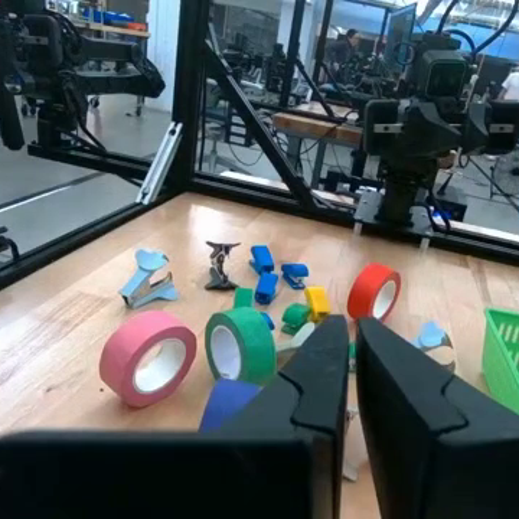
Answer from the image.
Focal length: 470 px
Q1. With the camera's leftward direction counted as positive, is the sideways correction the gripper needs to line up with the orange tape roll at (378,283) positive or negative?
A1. negative

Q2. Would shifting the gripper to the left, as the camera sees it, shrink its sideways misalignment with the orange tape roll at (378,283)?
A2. no

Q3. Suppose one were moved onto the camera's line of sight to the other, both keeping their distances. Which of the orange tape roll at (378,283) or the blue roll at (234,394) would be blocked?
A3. the orange tape roll

